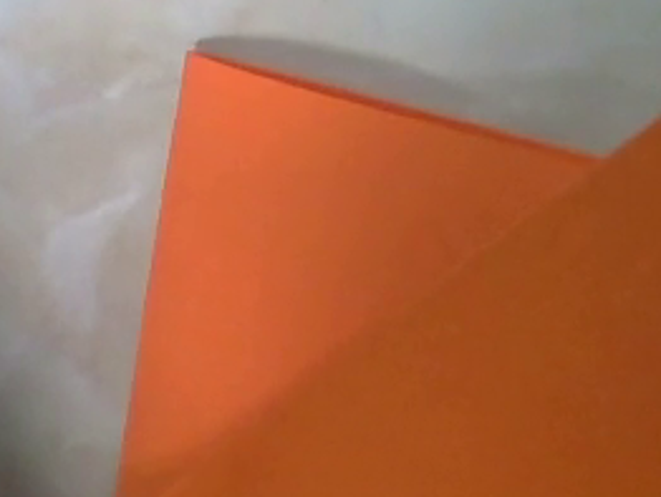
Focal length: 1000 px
1. How far from the point at 639,417 is the point at 102,51?
1) 0.041 m
2) 0.075 m
3) 0.023 m
4) 0.013 m
2)
2. If I'm looking through this camera, how far away is the point at 457,79?
1) 0.015 m
2) 0.086 m
3) 0.027 m
4) 0.048 m
2)
3. Is the camera more than 0.05 m away from the point at 639,417?
1) Yes
2) No
1)
4. Determine whether the point at 430,346 is located at a distance greater than 0.2 m from the camera.
1) No
2) Yes
1)
